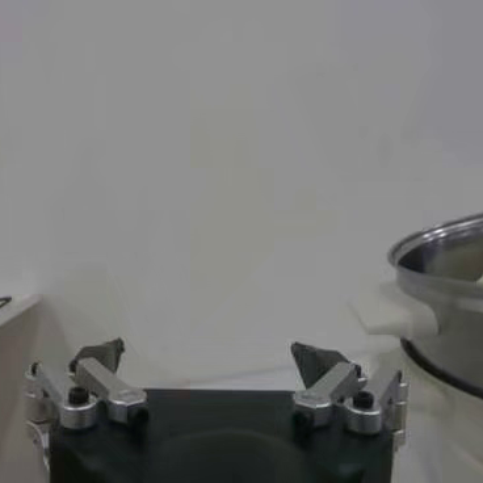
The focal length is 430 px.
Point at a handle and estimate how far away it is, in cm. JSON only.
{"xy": [390, 314], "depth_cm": 30.3}
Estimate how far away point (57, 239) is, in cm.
71.9
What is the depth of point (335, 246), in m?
0.660
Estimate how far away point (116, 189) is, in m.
0.694
